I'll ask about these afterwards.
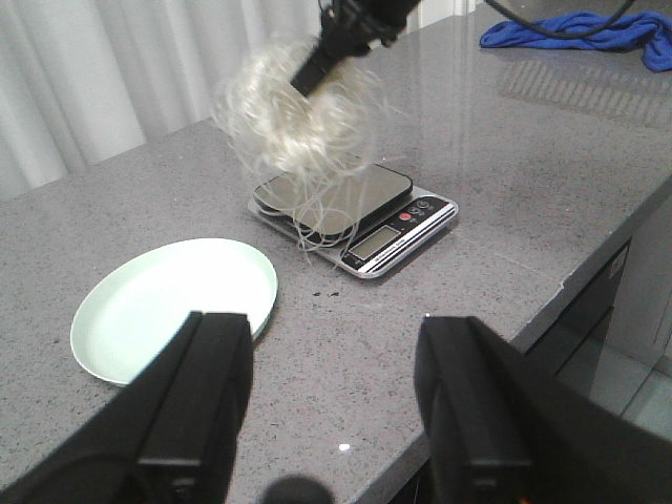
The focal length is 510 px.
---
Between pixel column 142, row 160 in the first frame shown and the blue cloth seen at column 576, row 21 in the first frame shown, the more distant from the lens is the blue cloth seen at column 576, row 21 in the first frame shown.
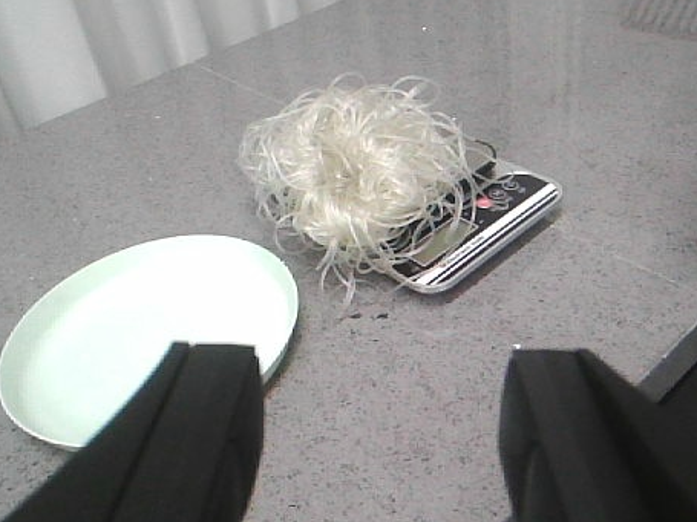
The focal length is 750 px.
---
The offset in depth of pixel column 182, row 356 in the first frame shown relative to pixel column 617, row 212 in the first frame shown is -43.7 cm.
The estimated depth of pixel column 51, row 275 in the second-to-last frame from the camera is 55.9 cm.
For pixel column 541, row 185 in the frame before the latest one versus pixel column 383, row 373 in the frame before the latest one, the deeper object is pixel column 541, row 185 in the frame before the latest one.
